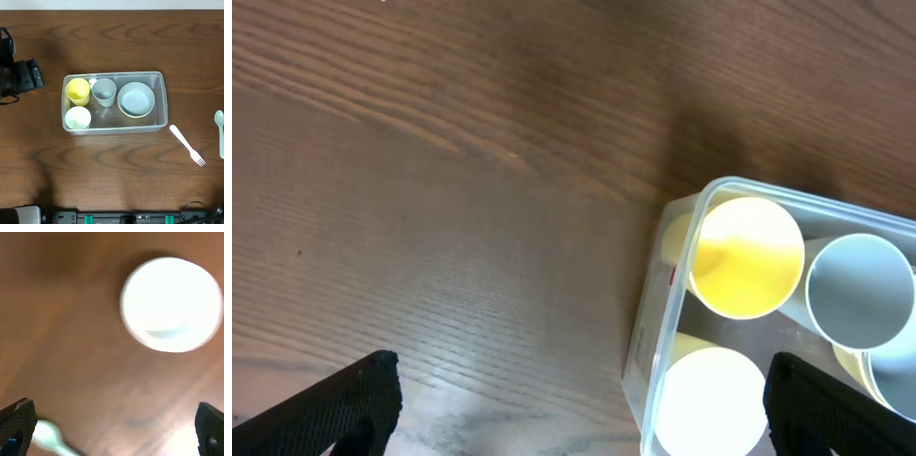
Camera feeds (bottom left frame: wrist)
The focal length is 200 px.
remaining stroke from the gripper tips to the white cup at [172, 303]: 9 inches
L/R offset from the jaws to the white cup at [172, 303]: right 3 inches
